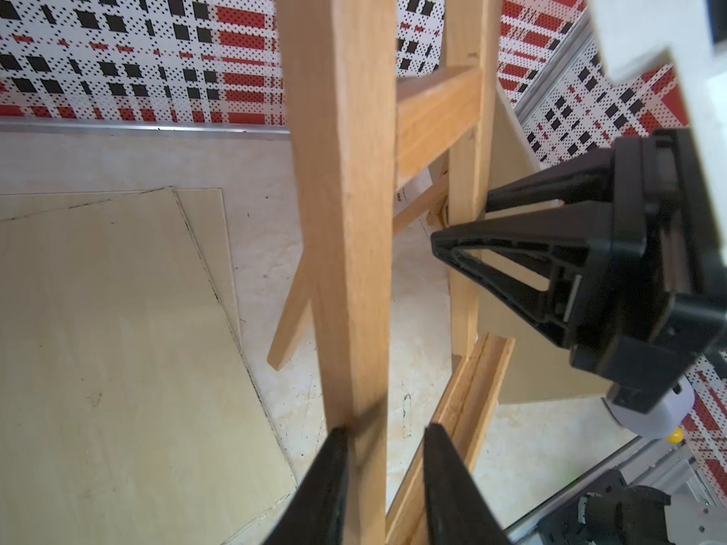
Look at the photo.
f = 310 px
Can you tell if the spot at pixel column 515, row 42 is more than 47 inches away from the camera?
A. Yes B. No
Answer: B.
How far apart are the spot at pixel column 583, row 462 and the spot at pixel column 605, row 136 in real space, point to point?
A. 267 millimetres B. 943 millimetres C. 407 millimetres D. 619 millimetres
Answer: D.
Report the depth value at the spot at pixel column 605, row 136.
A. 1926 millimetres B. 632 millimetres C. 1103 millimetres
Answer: B.
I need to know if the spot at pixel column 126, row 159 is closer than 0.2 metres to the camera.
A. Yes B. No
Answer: B.
